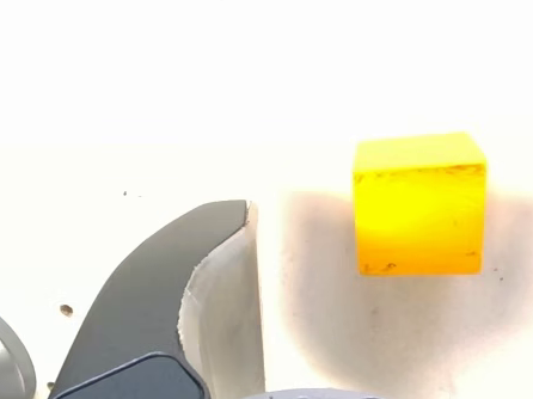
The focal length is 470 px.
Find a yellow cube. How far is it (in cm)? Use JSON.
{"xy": [418, 204], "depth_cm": 15.0}
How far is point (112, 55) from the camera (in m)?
0.195
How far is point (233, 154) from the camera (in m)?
0.200
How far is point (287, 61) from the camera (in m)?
0.178
